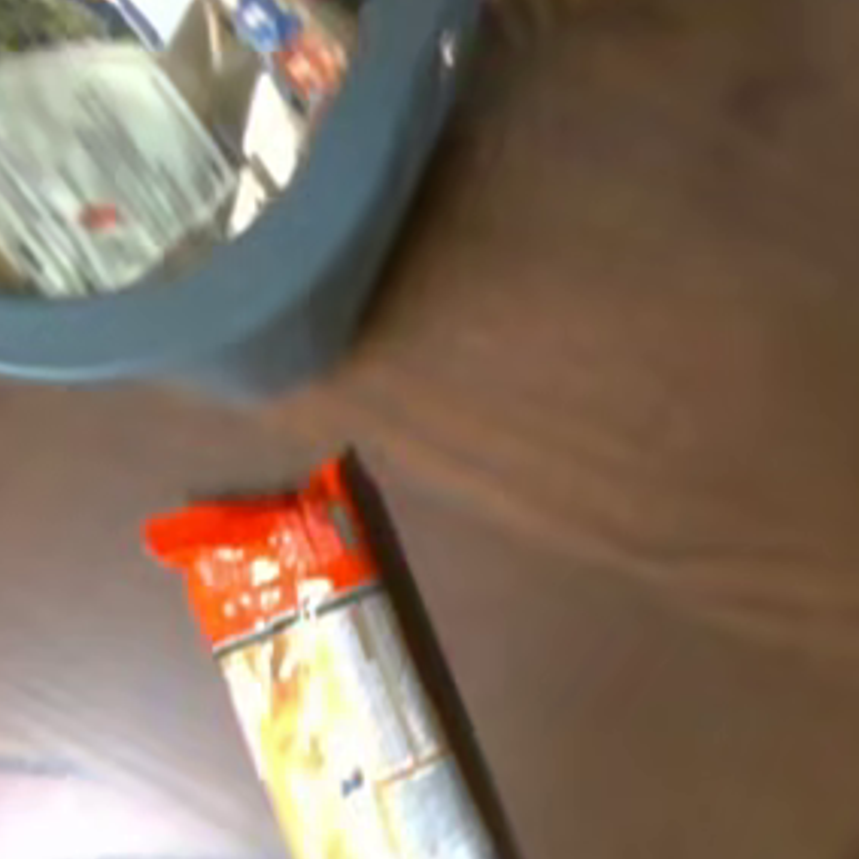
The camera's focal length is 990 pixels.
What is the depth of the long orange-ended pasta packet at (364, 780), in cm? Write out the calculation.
True size ≈ 8.0 cm
Endpoints: (278, 815), (447, 747)
Apparent size = √((447 - 278)² + (815 - 747)²) = 182 px
Distance = focal length × true size / apparent size = 990 × 8.0 / 182 = 43.5 cm
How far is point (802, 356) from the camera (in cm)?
49.8
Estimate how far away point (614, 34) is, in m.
0.517
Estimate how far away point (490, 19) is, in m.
0.516
